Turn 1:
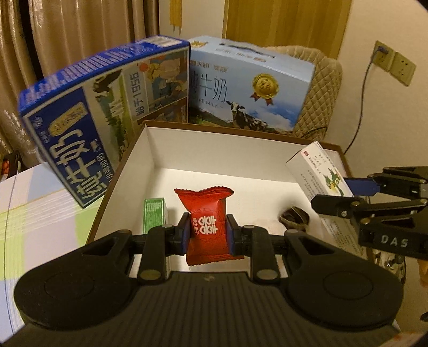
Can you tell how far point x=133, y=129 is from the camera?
12.3 inches
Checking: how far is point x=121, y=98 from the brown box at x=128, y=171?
4.2 inches
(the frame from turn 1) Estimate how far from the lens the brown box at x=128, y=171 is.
10.7 inches
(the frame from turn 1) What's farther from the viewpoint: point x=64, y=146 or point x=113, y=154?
point x=113, y=154
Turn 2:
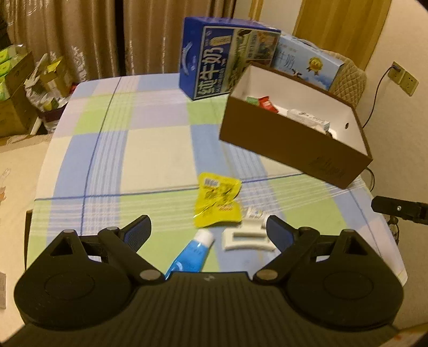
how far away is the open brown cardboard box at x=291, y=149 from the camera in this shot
15.4 inches
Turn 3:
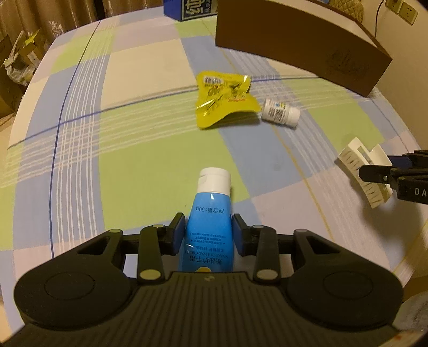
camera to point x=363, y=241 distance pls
6.7 inches
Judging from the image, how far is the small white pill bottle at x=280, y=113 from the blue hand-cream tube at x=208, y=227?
6.6 inches
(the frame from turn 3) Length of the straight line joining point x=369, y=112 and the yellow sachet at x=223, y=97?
11.9 inches
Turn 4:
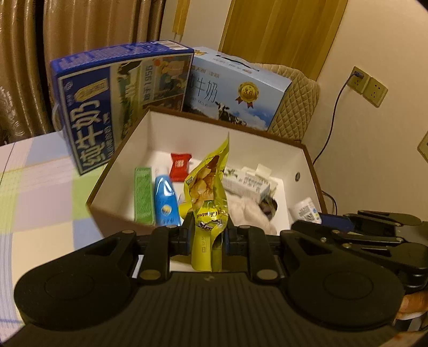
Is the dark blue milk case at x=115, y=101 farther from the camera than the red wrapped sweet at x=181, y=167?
no
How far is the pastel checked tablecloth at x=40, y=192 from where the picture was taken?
11.8 inches
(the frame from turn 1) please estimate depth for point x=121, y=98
10.2 inches
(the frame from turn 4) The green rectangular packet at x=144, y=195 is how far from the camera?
11.8 inches
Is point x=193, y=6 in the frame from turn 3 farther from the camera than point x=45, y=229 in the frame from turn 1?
yes
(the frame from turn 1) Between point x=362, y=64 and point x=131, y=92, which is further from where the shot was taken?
point x=362, y=64
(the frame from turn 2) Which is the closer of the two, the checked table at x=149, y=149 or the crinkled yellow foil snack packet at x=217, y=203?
the crinkled yellow foil snack packet
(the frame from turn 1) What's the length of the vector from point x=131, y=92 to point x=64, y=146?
5.0 inches
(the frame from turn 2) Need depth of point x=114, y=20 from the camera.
38.5 inches
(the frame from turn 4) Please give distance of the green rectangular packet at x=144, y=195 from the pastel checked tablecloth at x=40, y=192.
9.6 inches
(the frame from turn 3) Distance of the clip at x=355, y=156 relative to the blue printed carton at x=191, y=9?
18.7 inches
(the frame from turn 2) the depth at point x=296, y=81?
19.5 inches
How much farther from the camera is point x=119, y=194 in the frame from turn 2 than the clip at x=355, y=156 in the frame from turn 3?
5.7 inches
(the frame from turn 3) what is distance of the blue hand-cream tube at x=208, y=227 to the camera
5.5 inches
